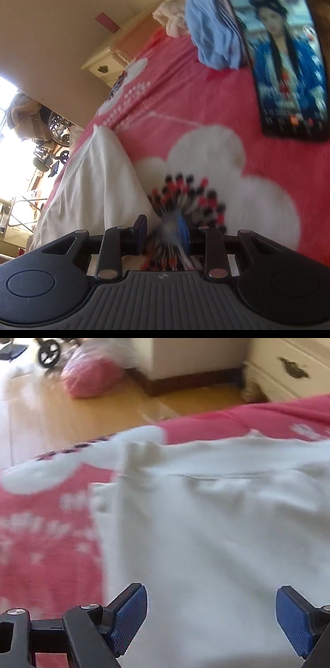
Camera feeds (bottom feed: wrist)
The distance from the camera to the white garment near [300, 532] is 0.271 m.
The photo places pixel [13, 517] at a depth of 0.308 m.
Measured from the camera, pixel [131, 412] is 1.338 m away.
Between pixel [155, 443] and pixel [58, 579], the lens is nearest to pixel [58, 579].
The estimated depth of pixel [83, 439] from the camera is 1.226 m.
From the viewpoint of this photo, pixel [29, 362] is 1.777 m away.
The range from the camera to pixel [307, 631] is 0.095 m.
